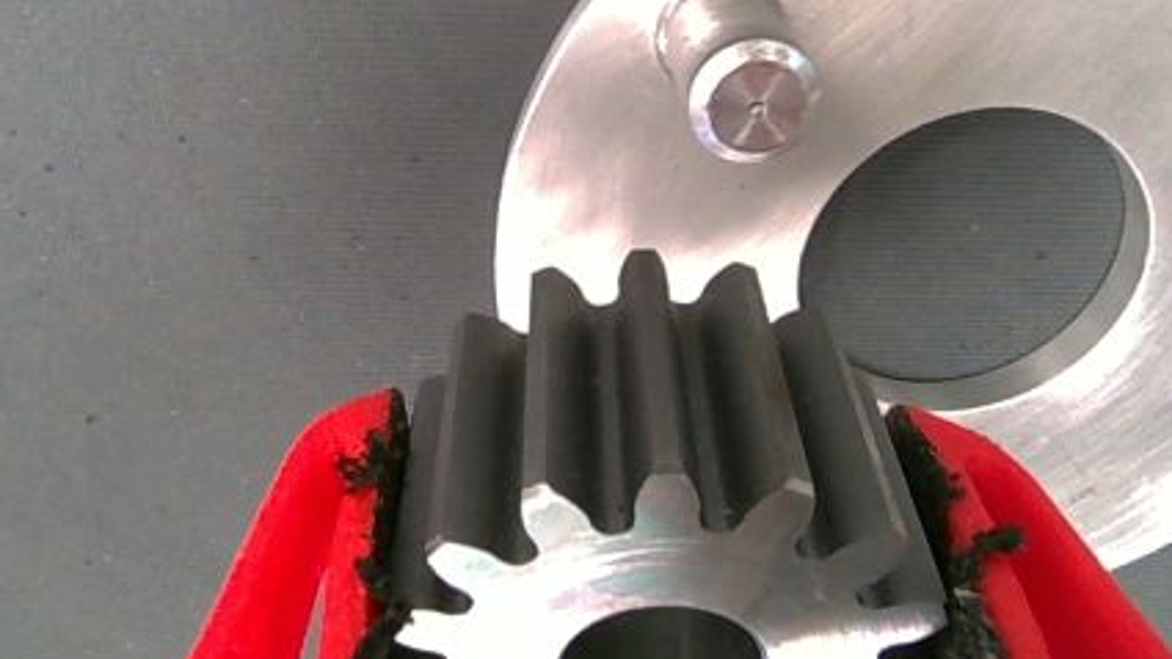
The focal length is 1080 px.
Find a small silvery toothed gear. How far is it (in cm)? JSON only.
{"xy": [668, 583], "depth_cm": 7.5}
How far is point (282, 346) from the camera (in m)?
0.163
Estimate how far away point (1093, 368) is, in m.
0.164
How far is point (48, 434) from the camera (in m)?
0.169
